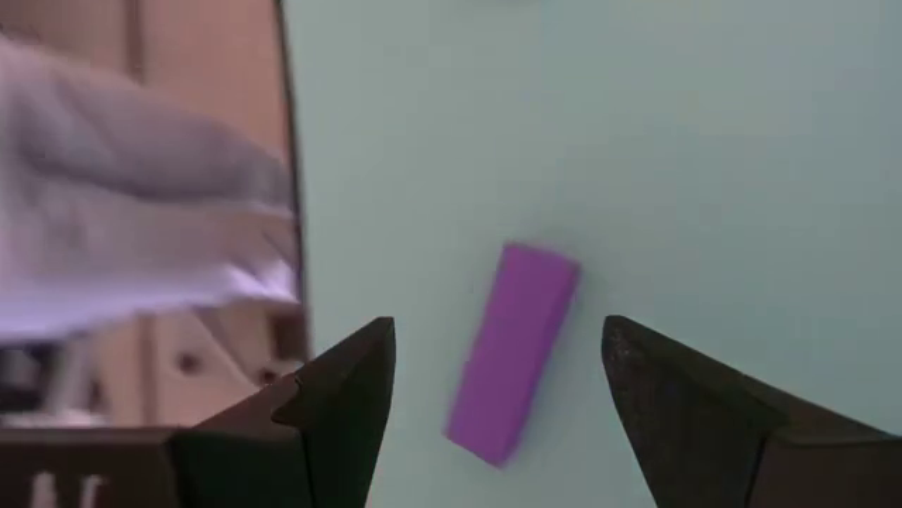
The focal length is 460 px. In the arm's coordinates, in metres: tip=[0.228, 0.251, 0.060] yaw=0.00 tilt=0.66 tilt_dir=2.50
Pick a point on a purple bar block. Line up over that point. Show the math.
Purple bar block: at (515, 347)
Where the gripper would land: (567, 313)
Offset right in the image ≈ -0.018 m
Offset up in the image ≈ -0.013 m
Image right, in the arm's axes = (cos(yaw), sin(yaw)) = (cos(0.00), sin(0.00)) = (1.000, 0.000)
Image up, in the arm's axes = (-sin(yaw), cos(yaw)) = (0.000, 1.000)
Move = offset right × image right + offset up × image up = -0.018 × (1.000, 0.000) + (-0.013) × (0.000, 1.000) = (-0.018, -0.013) m
Target = tip + move = (0.228, 0.251) + (-0.018, -0.013) = (0.210, 0.238) m
Length of the move = √((-0.018)² + (-0.013)²) = 0.022 m
Lined up before moving (within 0.02 m)? 0.022 ≥ 0.02, so no
